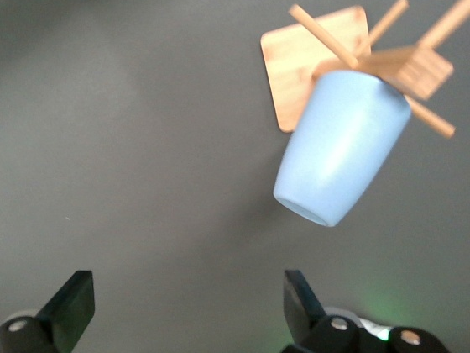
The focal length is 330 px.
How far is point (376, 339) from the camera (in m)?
0.10
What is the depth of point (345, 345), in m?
0.09
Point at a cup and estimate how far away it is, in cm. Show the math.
Pixel: (353, 121)
Endpoints: (301, 215), (375, 77)
Size in the image = √((375 - 301)² + (215 - 77)²) = 157 px
Real size ≈ 11.0 cm
Depth = focal length · real size / size in the image = 330 · 11.0 / 157 = 23.1 cm
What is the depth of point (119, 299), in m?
0.70
